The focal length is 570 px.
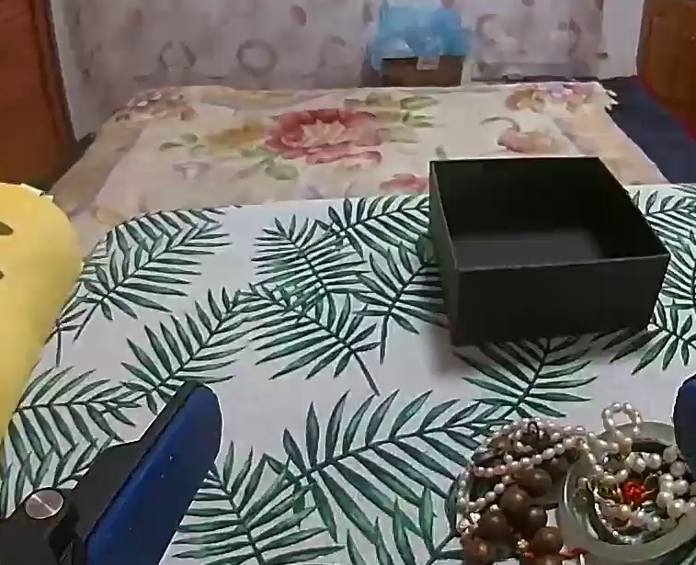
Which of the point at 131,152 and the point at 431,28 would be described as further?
the point at 431,28

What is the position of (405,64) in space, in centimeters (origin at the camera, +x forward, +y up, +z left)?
(191.3, 77.7, -18.9)

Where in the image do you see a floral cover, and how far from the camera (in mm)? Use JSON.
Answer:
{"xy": [357, 131], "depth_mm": 1273}

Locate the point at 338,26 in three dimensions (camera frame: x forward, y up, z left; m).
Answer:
(2.026, 0.979, 0.061)

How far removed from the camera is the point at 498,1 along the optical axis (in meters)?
1.96

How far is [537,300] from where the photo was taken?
0.30 m

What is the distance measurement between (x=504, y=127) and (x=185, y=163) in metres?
0.73

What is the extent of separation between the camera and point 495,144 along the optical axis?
3.916ft

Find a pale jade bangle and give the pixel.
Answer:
(638, 517)

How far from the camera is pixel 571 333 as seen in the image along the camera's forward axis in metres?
0.32

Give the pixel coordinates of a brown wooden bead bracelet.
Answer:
(519, 535)

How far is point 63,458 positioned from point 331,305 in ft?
0.63

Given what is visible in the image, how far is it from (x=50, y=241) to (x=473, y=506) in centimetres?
61.0

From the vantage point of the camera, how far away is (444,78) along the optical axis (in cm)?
191.6

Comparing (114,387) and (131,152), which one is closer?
(114,387)

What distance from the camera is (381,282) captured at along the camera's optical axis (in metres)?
0.38

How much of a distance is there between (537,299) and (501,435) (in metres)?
0.08

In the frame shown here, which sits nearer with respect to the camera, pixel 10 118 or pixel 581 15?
pixel 10 118

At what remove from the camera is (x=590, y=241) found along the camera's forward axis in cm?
39.0

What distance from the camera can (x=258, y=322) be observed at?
0.36 metres
